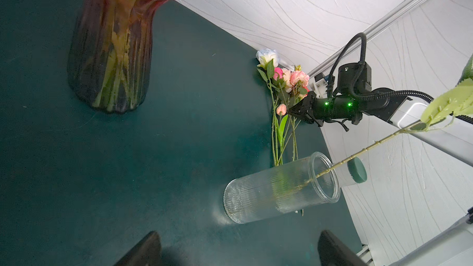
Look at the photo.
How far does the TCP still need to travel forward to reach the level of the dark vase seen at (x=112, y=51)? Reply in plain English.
Measured along the approach axis, the fingertips are short of the dark vase seen at (x=112, y=51) by 0.172 meters.
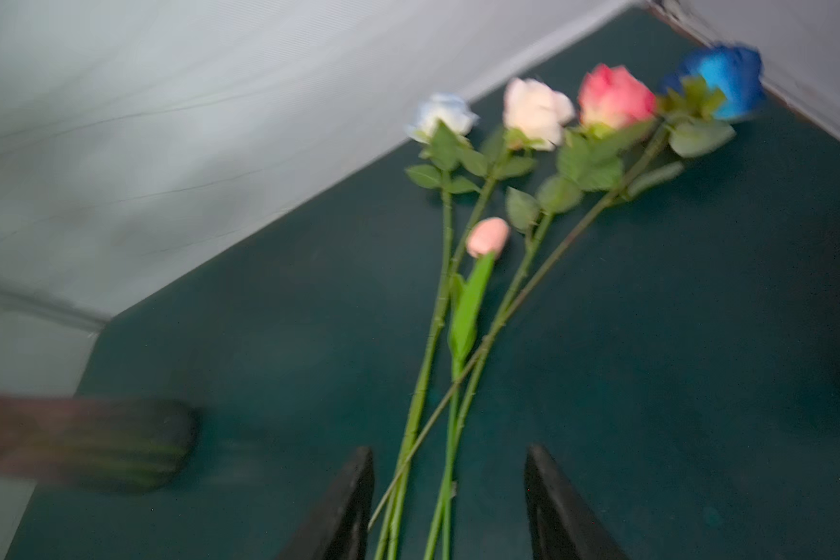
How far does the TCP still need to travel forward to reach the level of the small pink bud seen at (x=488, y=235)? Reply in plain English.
Measured along the approach axis, the fingertips are short of the small pink bud seen at (x=488, y=235) by 0.265 meters.
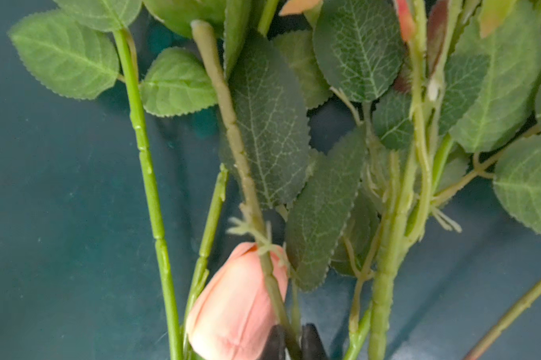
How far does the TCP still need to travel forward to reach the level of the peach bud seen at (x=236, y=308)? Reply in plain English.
Measured along the approach axis, the fingertips are short of the peach bud seen at (x=236, y=308) by 0.008 meters.
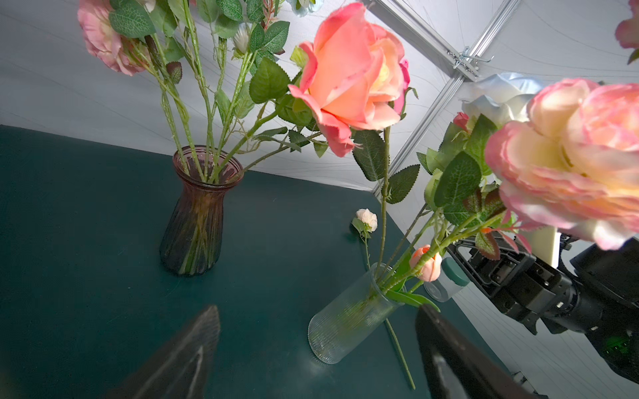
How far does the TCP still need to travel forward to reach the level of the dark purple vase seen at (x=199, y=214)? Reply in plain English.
Measured along the approach axis, the fingertips are short of the dark purple vase seen at (x=199, y=214) by 0.246 meters.
